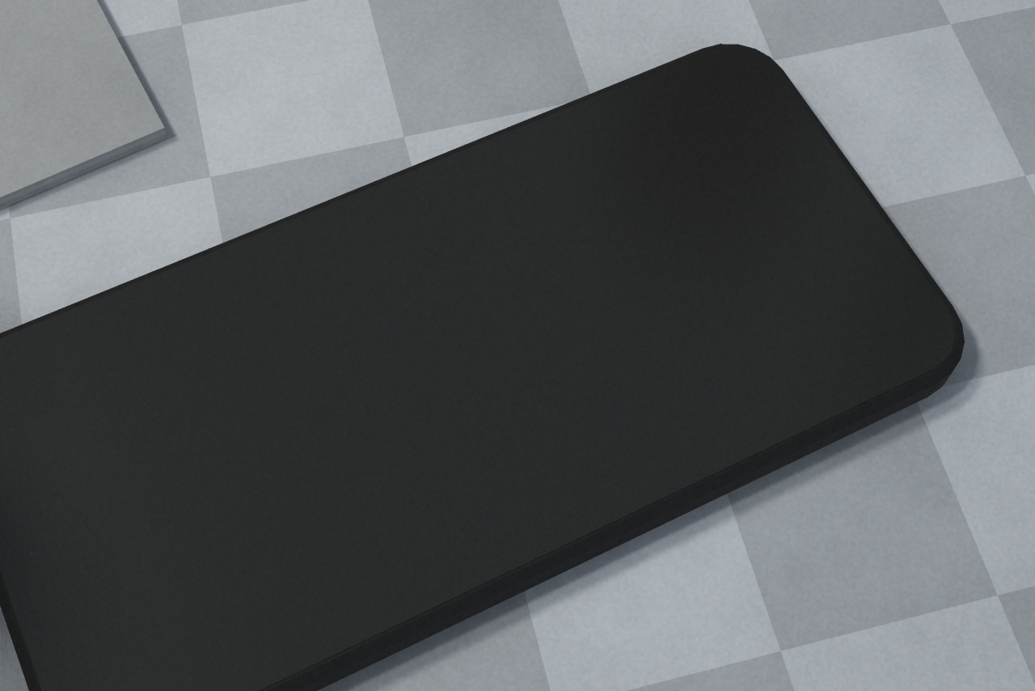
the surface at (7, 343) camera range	232 millimetres
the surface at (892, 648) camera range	219 millimetres
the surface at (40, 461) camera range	223 millimetres
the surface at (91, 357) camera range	231 millimetres
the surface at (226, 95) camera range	265 millimetres
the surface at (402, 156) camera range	259 millimetres
